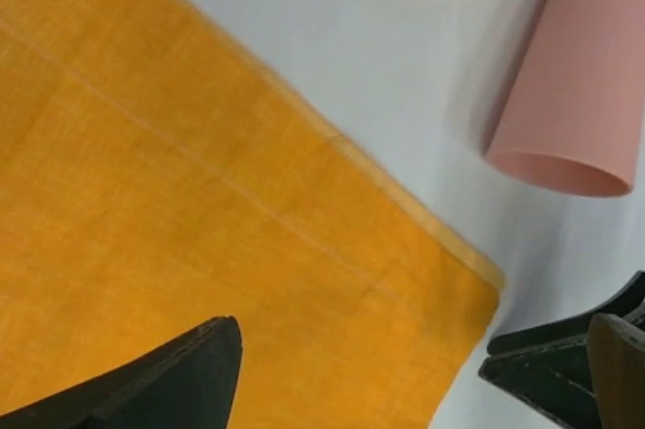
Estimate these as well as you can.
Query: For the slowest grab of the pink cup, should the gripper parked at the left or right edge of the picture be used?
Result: left
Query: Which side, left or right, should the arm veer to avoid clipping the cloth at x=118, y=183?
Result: right
